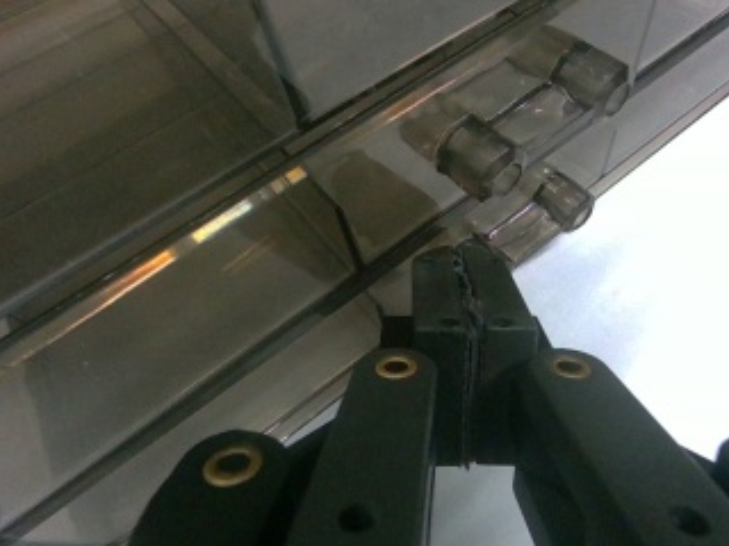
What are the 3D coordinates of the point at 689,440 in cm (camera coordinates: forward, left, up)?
(9.5, -6.7, -3.4)

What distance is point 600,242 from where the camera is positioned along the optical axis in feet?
0.400

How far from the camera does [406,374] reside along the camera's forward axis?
67 mm

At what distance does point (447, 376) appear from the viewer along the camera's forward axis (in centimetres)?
7.4

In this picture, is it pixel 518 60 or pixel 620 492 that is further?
pixel 518 60

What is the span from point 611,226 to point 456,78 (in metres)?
0.076

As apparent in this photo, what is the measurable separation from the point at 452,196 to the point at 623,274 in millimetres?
61

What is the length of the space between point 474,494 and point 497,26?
86 millimetres

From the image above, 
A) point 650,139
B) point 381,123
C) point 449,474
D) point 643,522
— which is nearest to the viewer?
point 643,522

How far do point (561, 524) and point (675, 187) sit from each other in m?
0.104

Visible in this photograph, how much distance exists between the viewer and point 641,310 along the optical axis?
11.1cm

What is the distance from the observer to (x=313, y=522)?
0.047m

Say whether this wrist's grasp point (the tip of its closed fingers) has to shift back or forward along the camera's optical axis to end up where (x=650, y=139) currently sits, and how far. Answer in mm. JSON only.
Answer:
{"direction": "forward", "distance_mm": 19}

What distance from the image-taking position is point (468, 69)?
7.0 centimetres

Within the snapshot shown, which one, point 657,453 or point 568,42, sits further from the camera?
point 568,42

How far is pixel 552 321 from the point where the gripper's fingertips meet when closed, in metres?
0.025

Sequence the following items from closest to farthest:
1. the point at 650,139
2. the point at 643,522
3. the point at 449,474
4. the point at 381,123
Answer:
the point at 643,522 → the point at 381,123 → the point at 449,474 → the point at 650,139

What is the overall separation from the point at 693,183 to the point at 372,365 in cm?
11.1

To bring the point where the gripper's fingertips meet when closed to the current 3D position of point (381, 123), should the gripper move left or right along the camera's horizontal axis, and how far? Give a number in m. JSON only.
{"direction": "left", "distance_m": 0.018}

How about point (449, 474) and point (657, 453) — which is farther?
point (449, 474)

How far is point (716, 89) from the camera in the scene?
13.6cm

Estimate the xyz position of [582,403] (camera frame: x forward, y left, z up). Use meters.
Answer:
(0.059, -0.027, -0.016)

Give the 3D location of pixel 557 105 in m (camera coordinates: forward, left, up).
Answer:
(0.080, -0.032, 0.028)

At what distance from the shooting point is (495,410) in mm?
74

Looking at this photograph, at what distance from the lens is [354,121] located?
6.4cm

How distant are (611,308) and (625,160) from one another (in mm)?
45

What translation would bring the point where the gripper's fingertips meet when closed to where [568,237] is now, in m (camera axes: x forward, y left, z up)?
(0.013, -0.033, 0.016)
